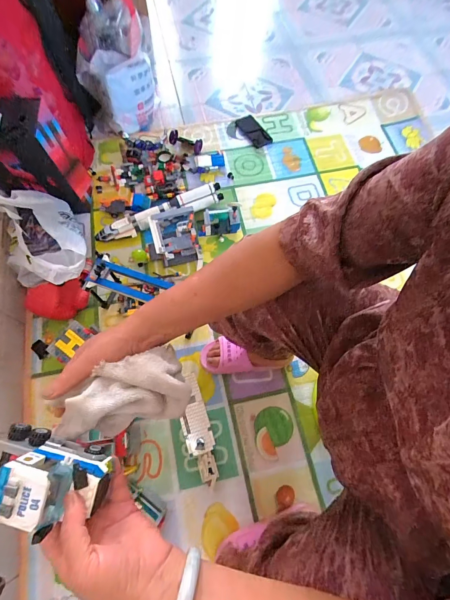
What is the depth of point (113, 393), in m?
0.326
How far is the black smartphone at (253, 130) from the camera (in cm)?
115.8
